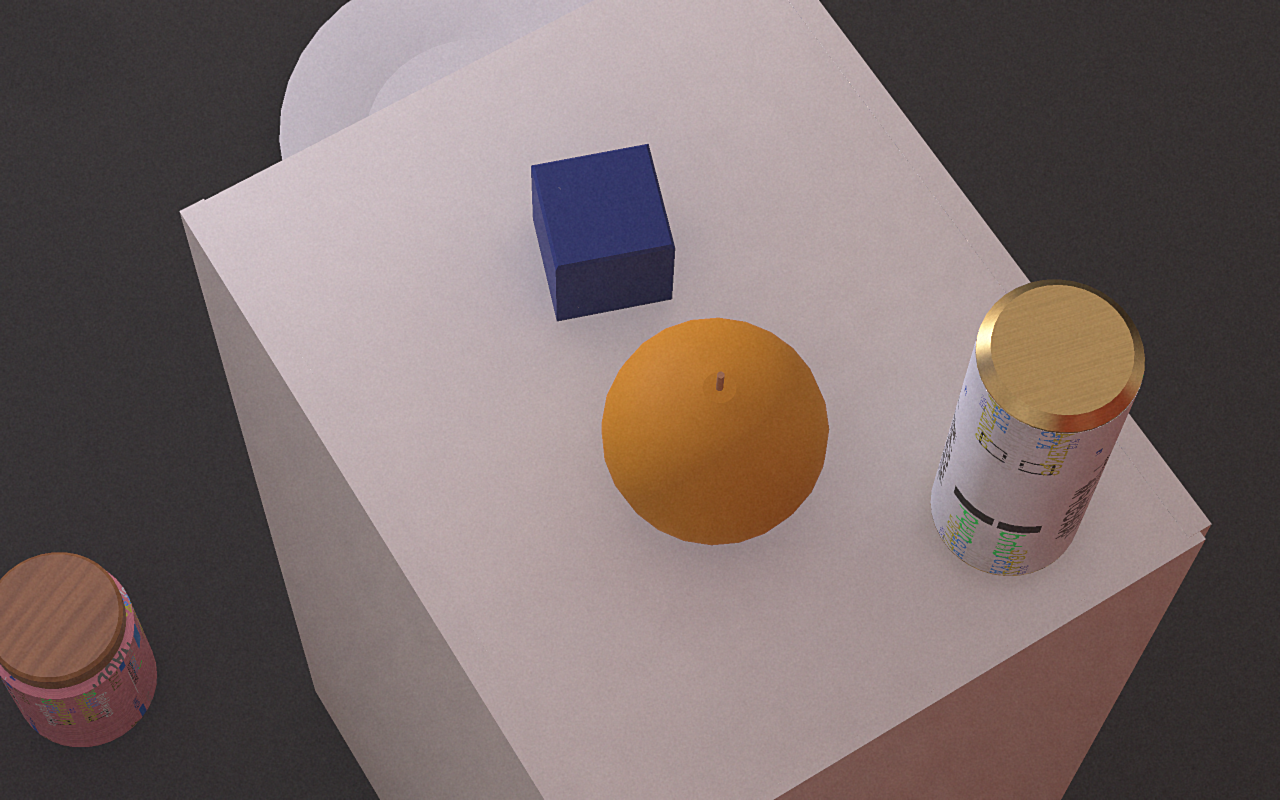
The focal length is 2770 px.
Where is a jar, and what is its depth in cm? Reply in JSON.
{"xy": [73, 650], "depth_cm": 143.5}
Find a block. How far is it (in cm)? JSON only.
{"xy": [603, 232], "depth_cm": 98.1}
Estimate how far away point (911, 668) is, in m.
0.962
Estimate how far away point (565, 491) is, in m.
0.987
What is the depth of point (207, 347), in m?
1.630
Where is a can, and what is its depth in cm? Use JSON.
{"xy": [1035, 425], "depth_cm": 85.8}
